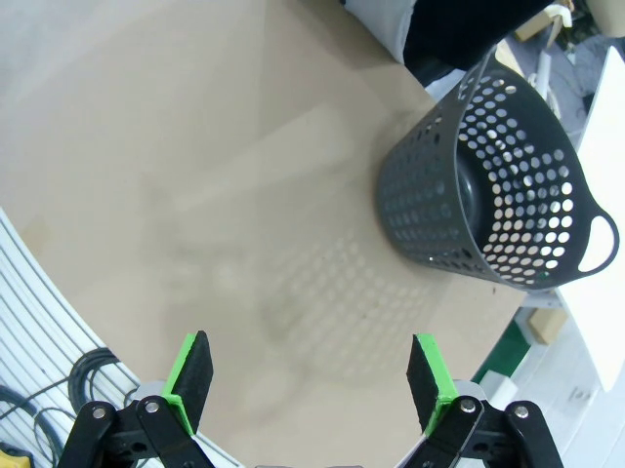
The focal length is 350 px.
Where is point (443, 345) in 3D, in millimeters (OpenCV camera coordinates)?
(202, 157, 506)

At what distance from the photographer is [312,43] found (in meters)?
0.472

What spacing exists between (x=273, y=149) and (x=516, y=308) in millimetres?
492

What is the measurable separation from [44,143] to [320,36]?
1.394ft

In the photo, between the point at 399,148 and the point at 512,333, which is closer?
the point at 399,148

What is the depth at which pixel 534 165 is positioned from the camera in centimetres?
42.2

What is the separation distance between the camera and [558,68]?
1.820m

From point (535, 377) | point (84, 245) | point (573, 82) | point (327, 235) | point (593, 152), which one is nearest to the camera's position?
point (84, 245)

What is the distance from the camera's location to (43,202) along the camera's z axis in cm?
35.3

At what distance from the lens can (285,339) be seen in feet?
1.432

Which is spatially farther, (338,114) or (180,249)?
(338,114)

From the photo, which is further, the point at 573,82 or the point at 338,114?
the point at 573,82

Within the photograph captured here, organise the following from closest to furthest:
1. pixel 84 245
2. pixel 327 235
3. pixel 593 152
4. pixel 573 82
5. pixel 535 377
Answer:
pixel 84 245
pixel 327 235
pixel 593 152
pixel 535 377
pixel 573 82

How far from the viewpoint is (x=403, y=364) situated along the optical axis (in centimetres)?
48.5

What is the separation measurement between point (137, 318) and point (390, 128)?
1.421 ft

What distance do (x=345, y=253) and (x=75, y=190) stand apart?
1.180 ft

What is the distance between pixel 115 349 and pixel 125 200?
0.599ft

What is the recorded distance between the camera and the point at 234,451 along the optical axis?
40.8 centimetres

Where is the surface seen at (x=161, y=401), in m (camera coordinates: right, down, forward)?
(-0.044, 0.046, 0.090)

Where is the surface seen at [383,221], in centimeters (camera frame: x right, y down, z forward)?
(9.5, -2.9, 47.2)

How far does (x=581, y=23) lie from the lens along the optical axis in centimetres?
199.9

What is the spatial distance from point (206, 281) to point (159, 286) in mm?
58

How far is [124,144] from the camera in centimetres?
38.9
